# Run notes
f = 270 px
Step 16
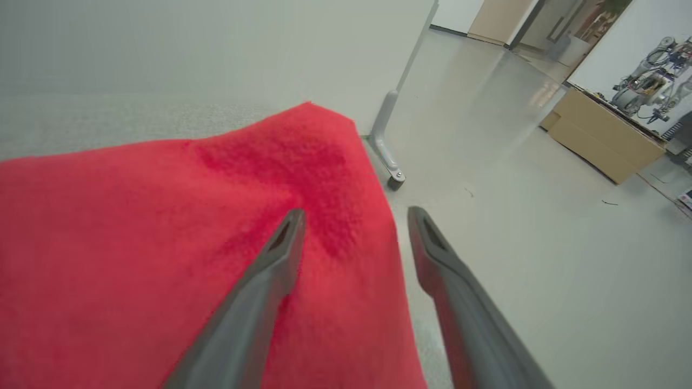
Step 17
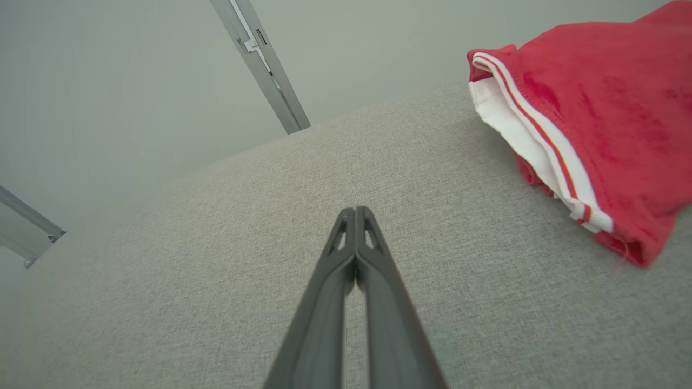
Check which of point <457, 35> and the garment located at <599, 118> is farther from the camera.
Point <457, 35>
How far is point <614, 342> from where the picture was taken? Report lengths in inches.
4.8 inches
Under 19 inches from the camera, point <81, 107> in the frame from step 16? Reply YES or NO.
YES
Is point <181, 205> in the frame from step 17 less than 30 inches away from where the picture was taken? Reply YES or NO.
YES
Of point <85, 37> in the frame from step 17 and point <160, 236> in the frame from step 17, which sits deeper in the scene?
Point <85, 37> in the frame from step 17
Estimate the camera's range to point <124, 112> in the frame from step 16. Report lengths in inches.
9.3 inches
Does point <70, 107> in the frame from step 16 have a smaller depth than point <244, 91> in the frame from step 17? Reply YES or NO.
YES
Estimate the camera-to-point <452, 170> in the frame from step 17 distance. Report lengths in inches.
9.1 inches
